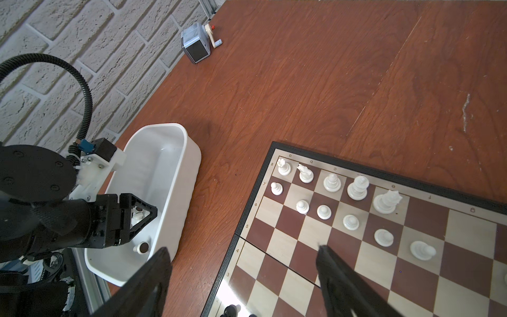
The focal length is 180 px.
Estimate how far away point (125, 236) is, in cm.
25.6
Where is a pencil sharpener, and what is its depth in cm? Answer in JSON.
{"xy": [198, 34], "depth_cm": 45.4}
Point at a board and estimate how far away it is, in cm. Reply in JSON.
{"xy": [266, 280], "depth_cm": 22.2}
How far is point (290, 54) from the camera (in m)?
0.38
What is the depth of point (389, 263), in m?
0.18
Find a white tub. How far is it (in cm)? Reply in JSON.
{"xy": [157, 174], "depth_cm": 39.6}
